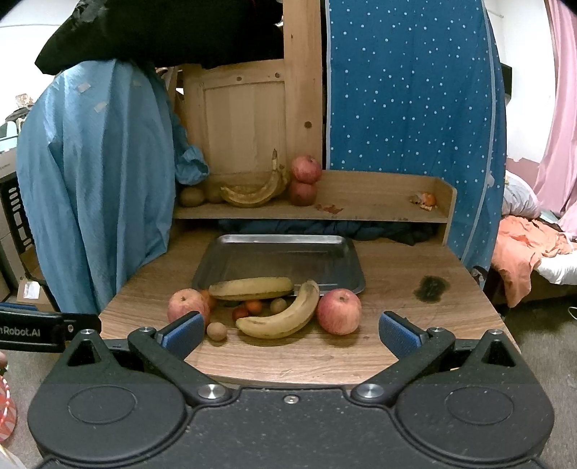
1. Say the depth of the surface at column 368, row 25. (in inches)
approximately 16.9 inches
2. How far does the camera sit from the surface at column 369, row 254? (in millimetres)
approximately 561 millimetres
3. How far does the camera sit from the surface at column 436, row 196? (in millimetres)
approximately 612 millimetres
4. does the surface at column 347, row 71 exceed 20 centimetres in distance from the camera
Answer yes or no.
yes
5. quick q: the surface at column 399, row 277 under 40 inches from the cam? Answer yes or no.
yes
